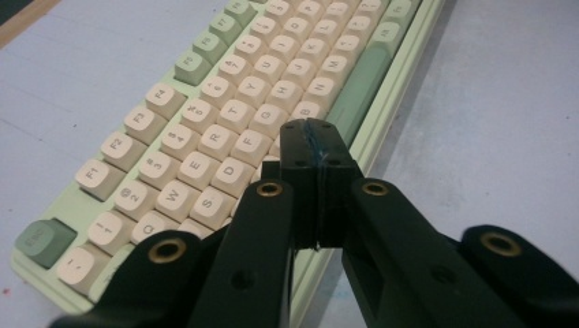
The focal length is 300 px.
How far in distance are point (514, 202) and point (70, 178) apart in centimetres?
27.2

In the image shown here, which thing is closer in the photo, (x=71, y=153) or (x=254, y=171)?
(x=254, y=171)

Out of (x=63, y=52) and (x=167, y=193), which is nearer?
(x=167, y=193)

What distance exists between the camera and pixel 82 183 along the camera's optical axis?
0.151 m

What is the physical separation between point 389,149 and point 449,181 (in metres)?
0.036

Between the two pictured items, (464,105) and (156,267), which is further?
(464,105)

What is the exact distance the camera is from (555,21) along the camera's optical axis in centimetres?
19.9

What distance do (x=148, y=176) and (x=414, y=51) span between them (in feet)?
0.558

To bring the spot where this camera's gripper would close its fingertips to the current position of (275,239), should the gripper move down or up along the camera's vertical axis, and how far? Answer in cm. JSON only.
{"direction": "down", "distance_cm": 2.0}

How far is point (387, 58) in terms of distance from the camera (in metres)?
0.174

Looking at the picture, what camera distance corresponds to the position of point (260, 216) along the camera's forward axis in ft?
0.220

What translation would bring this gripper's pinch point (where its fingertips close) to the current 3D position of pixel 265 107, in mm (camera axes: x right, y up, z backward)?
(-18, 27, -58)

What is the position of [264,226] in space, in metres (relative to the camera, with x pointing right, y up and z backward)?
(-0.006, -0.013, -0.064)

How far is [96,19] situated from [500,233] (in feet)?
1.251

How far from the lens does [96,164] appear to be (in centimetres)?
15.5

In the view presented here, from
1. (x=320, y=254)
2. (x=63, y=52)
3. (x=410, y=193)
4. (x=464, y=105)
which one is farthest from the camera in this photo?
(x=63, y=52)

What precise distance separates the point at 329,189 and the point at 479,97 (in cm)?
15.1

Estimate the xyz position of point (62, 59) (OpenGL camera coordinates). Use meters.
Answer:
(-0.216, 0.100, -0.279)

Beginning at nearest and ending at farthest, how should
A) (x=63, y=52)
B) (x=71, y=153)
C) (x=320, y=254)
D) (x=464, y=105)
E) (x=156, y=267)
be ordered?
(x=156, y=267), (x=320, y=254), (x=464, y=105), (x=71, y=153), (x=63, y=52)

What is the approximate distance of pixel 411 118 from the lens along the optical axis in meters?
0.181

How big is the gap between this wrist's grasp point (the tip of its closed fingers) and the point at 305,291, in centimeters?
6.2

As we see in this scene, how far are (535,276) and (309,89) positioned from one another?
5.26 inches

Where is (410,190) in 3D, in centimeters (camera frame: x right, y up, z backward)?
(6.5, -1.4, -15.9)

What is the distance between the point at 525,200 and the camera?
147 millimetres

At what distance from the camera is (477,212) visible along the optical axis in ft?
0.486

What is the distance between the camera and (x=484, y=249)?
0.196ft

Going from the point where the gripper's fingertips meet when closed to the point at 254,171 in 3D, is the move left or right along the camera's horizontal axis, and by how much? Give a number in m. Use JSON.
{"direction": "left", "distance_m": 0.023}
